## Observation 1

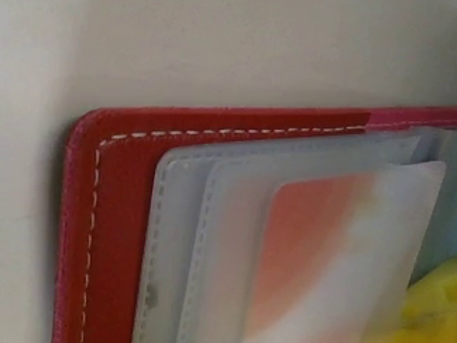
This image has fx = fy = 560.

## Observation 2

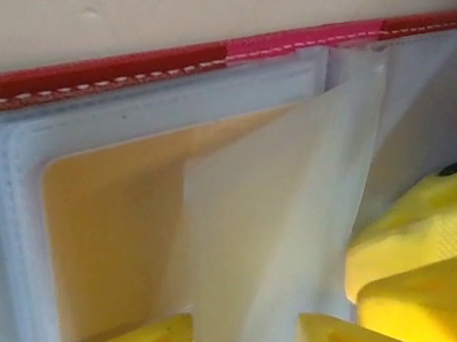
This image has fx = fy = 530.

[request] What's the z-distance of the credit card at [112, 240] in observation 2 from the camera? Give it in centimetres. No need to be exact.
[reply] Depth: 9 cm.
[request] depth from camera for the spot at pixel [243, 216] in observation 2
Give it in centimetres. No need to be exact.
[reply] Estimated at 11 cm.
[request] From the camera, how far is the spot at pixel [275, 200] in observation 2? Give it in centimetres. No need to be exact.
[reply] The camera is 11 cm from the spot at pixel [275, 200] in observation 2.
